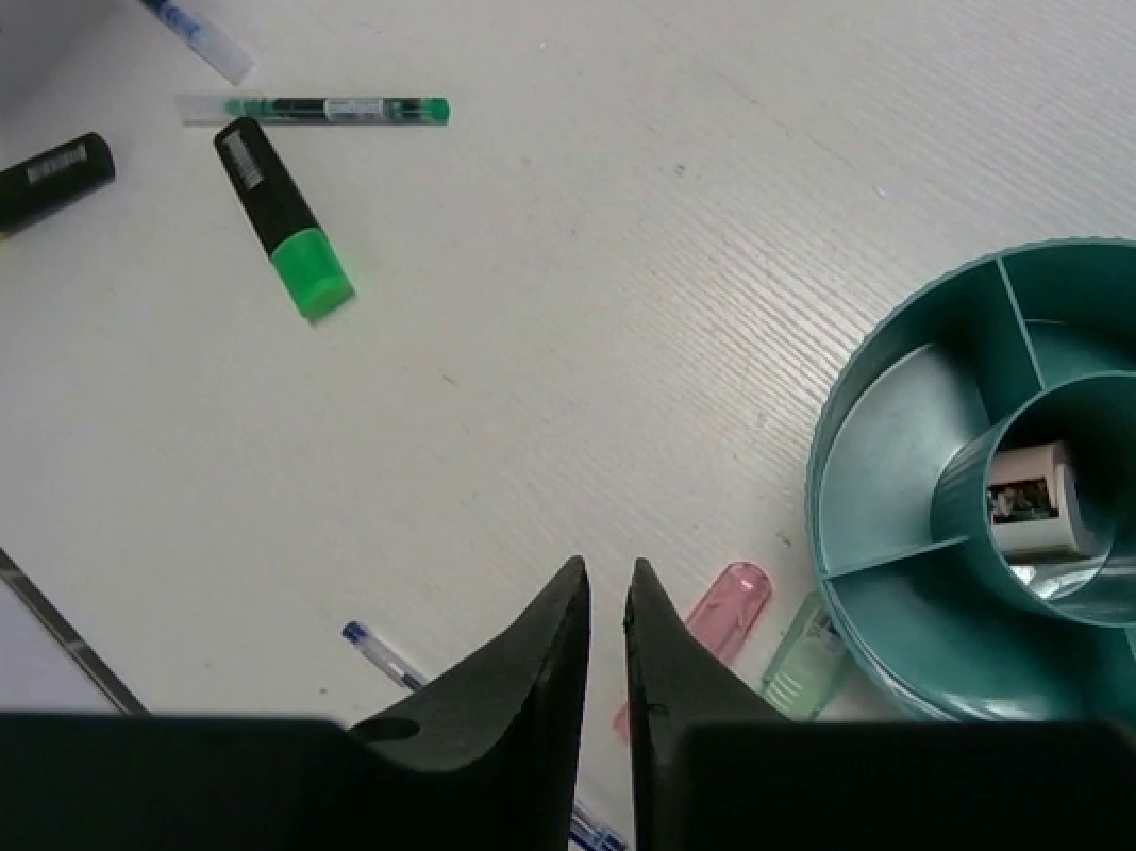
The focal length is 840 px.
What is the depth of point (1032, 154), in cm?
32.5
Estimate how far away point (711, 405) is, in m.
0.34
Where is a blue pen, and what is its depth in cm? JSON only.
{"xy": [592, 835], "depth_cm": 33.2}
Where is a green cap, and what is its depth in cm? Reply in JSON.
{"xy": [313, 277], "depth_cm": 36.8}
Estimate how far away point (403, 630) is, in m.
0.36
